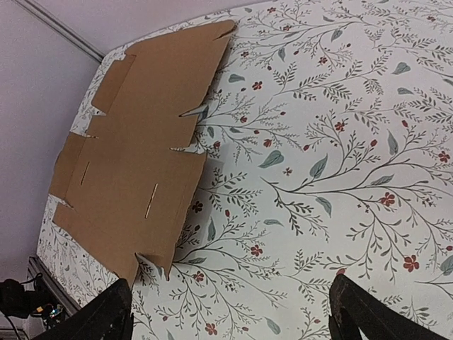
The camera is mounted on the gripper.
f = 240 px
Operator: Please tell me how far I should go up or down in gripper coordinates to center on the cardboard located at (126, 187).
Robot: down 4.6 inches
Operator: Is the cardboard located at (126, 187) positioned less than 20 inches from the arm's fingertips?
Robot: yes
